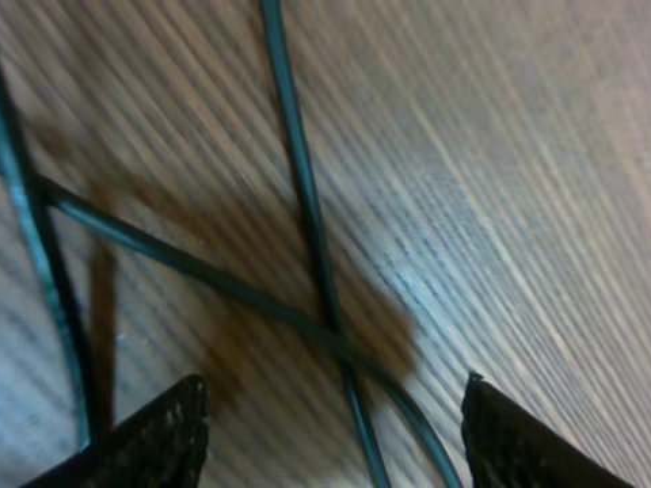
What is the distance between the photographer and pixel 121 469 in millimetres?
60

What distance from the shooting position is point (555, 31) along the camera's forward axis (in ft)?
0.368

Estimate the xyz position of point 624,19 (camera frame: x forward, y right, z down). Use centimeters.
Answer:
(11.6, 8.2, -6.1)

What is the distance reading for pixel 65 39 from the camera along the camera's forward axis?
0.288 ft

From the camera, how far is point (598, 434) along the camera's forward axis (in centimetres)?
13.4

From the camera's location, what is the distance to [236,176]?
0.099 meters

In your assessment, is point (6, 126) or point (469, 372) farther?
point (469, 372)

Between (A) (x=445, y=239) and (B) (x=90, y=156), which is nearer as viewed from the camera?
(B) (x=90, y=156)

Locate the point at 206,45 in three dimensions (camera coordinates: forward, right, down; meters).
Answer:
(0.094, -0.025, -0.042)

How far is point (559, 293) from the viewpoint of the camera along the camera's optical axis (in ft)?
0.404

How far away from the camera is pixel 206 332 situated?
10.1 cm

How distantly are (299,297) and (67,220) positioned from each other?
52 millimetres

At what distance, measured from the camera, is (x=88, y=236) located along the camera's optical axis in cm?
9.3

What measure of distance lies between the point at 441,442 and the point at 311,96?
0.097 m

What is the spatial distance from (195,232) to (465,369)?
0.079m

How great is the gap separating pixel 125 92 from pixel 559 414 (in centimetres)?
14.3

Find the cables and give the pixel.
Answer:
(303, 178)

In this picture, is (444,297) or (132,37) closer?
(132,37)
